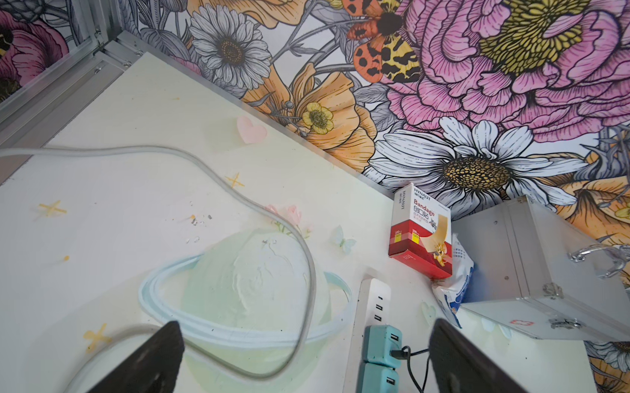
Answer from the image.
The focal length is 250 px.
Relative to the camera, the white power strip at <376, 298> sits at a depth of 38.8 centimeters.
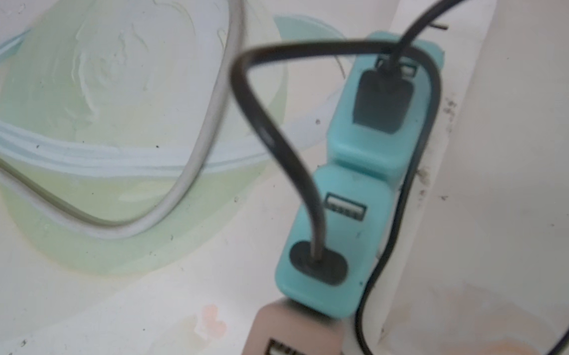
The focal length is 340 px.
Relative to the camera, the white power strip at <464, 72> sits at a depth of 16.5 centimeters.
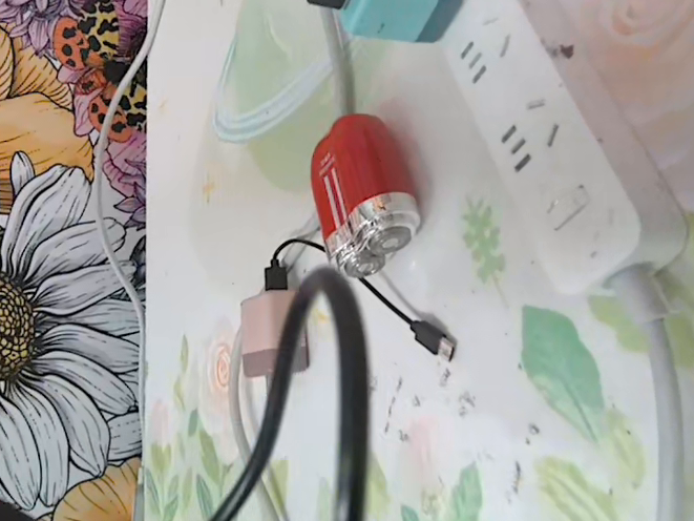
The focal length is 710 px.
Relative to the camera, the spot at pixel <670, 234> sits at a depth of 23.1 centimeters.
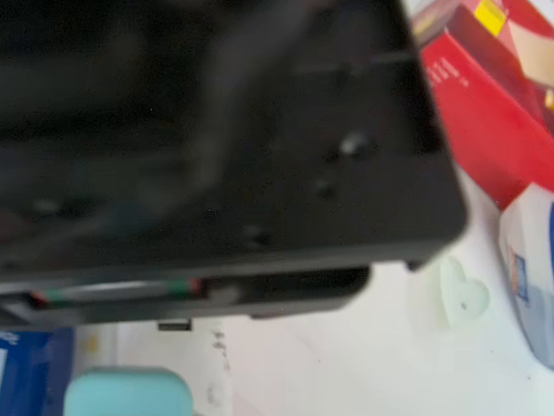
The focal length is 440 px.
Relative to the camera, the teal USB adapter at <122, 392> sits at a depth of 7.1 centimeters.
